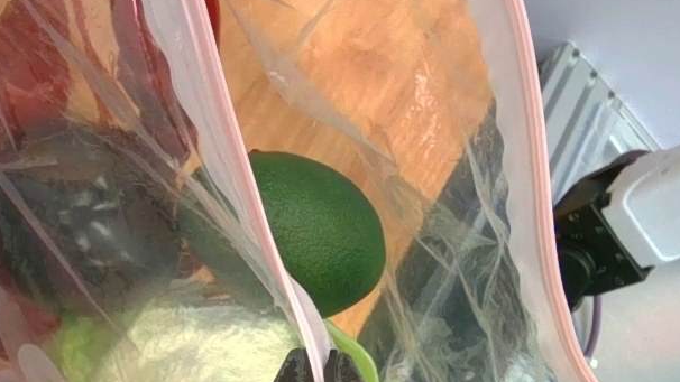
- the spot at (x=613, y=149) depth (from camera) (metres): 0.75
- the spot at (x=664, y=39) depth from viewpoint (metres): 0.73
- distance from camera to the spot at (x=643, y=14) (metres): 0.72
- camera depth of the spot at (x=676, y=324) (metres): 0.71
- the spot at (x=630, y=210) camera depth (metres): 0.45
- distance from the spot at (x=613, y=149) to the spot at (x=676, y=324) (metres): 0.19
